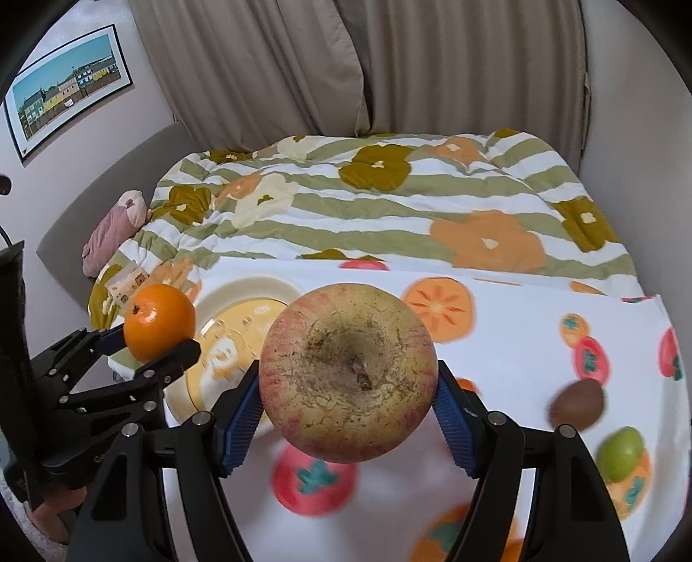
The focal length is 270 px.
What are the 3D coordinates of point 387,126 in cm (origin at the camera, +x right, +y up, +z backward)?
(18.3, 75.7, -101.0)

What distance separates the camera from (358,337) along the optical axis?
0.087 m

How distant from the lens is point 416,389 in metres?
0.082

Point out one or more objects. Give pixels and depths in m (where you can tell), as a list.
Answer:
- fruit-print cloth (519,346): 0.225 m
- orange (159,322): 0.143 m
- kiwi (578,400)
- striped floral quilt (389,203): 0.699 m
- big russeted apple (348,374): 0.082 m
- green apple (619,448)

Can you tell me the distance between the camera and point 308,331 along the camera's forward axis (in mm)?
87

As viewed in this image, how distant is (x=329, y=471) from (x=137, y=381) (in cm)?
16.9

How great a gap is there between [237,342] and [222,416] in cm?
23.5

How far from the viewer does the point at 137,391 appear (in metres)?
0.103

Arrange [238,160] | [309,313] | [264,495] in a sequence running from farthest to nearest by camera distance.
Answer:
[238,160]
[264,495]
[309,313]

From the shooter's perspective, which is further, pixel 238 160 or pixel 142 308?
pixel 238 160

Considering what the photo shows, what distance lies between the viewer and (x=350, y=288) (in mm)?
98

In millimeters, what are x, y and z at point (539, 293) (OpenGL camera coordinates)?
(228, 2, -255)

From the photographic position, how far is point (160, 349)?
0.470 ft

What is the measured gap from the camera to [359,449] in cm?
7.5

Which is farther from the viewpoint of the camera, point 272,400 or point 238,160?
point 238,160

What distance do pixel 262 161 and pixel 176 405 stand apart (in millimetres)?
1223

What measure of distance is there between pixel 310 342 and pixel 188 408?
0.793 feet

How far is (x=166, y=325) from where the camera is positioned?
0.146 meters
